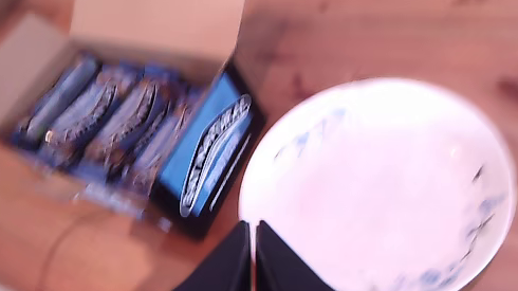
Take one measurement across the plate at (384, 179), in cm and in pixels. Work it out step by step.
True size ≈ 18.8 cm
Edges: (288, 113), (489, 260)
Apparent size = sqrt((489 - 288)^2 + (260 - 113)^2) = 249 px
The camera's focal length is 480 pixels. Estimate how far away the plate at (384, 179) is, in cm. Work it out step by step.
Distance from the camera = focal length * true size / apparent size = 480 * 18.8 / 249 = 36.2 cm
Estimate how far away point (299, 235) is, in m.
0.372
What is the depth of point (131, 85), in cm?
49.4
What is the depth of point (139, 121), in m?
0.466
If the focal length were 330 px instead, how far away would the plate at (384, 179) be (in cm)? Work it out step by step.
Distance from the camera = focal length * true size / apparent size = 330 * 18.8 / 249 = 24.9 cm
